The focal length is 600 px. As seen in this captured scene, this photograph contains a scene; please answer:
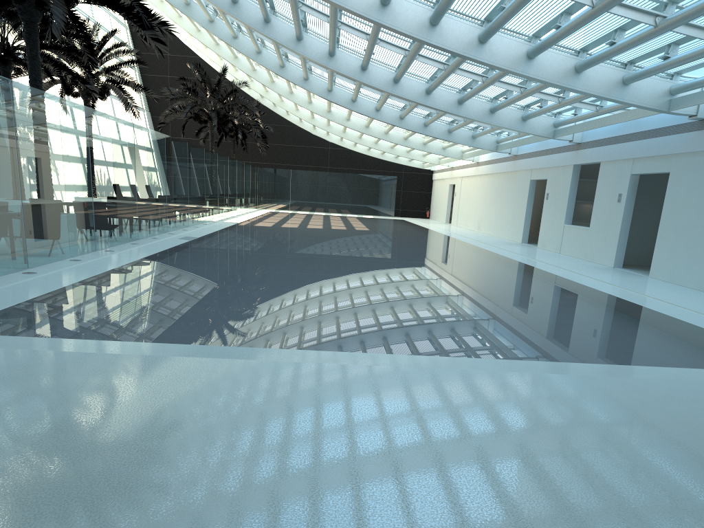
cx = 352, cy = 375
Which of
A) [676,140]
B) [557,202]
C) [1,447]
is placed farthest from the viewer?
[557,202]

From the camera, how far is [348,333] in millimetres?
6480

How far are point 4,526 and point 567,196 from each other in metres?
18.7

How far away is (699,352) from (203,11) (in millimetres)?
21506

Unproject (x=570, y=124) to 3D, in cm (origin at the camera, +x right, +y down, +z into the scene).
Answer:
(632, -723, 1729)

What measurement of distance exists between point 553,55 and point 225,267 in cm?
729

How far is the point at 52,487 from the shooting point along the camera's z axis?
283 centimetres

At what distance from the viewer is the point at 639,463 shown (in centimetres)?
351

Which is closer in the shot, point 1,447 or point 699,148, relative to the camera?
point 1,447

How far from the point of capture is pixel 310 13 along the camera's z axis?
1360cm

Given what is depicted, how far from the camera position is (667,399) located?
15.6 ft

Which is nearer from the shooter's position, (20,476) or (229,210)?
(20,476)

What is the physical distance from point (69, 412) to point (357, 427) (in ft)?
5.92

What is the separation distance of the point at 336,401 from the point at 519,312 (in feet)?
16.2

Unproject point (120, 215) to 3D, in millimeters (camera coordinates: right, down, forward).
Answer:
(-5107, -3532, 13232)

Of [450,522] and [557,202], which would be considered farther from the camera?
[557,202]

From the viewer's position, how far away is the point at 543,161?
66.8ft

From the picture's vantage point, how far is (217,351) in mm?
5420

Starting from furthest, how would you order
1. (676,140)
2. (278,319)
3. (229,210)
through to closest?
1. (229,210)
2. (676,140)
3. (278,319)

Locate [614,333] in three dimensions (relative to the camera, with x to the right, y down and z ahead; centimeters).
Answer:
(323, -51, 736)

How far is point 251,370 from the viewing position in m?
4.83

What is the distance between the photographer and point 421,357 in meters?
5.67

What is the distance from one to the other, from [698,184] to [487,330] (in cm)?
784
